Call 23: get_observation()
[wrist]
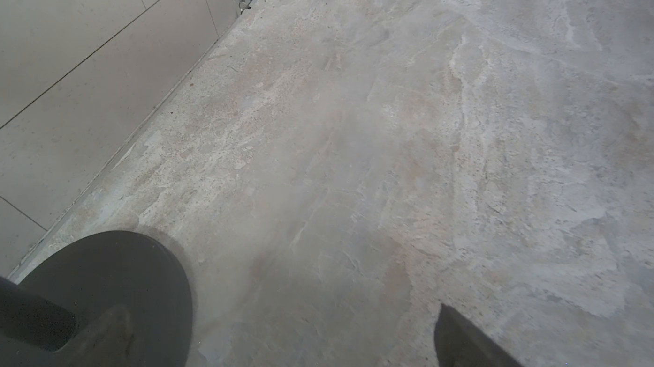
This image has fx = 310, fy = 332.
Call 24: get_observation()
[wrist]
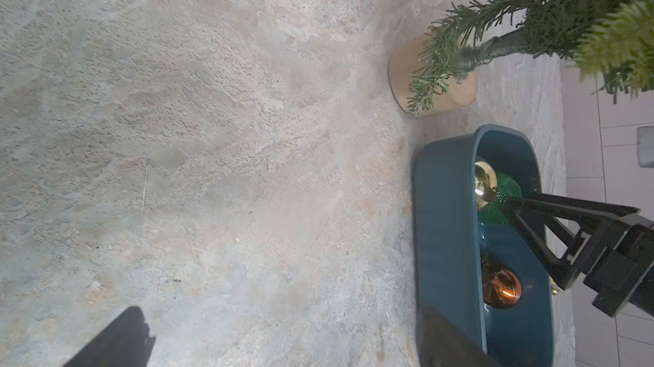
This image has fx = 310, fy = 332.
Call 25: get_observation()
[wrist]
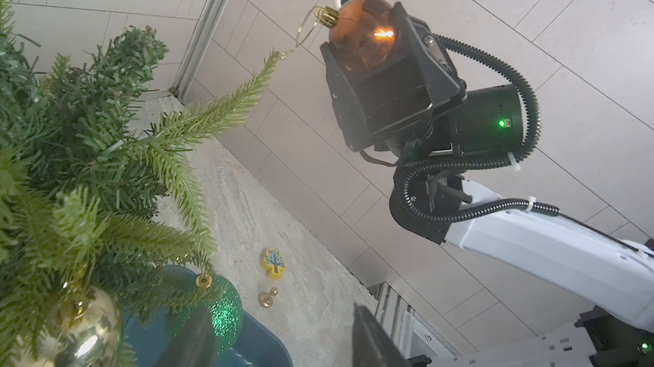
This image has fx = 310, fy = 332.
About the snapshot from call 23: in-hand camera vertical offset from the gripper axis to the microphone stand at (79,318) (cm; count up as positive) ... -6.2
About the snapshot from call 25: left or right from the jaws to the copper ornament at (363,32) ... right
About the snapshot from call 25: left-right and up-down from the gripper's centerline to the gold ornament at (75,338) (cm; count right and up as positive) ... -9.7, -5.6
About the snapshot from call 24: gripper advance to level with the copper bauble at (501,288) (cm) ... 17.7
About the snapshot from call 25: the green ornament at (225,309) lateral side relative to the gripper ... left
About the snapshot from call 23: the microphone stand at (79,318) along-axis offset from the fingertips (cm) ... 4.2
